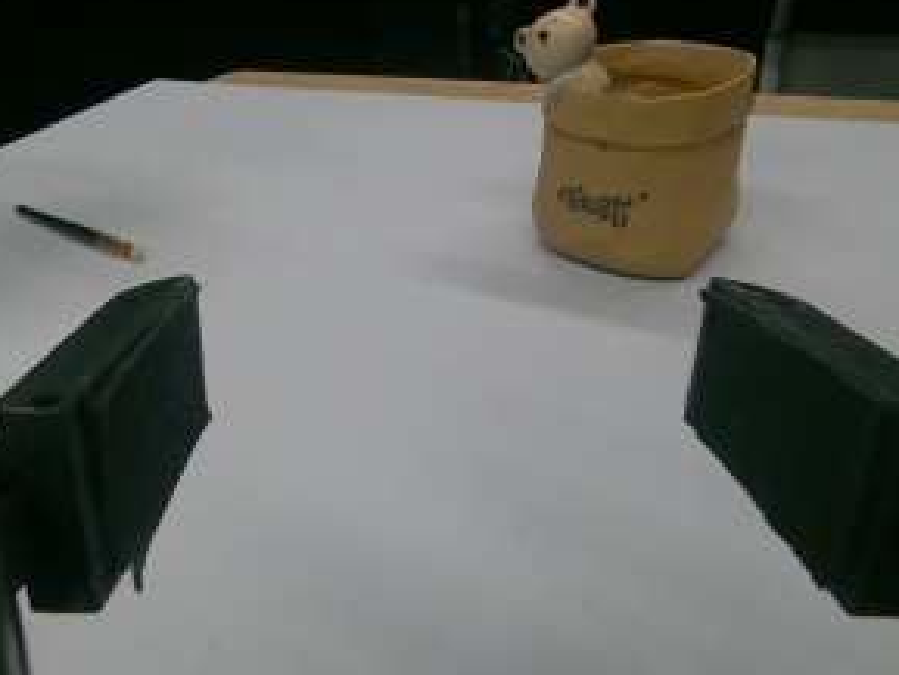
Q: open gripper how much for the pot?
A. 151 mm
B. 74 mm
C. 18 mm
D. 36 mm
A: B
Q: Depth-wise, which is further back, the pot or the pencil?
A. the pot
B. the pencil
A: B
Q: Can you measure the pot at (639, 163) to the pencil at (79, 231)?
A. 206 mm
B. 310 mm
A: B
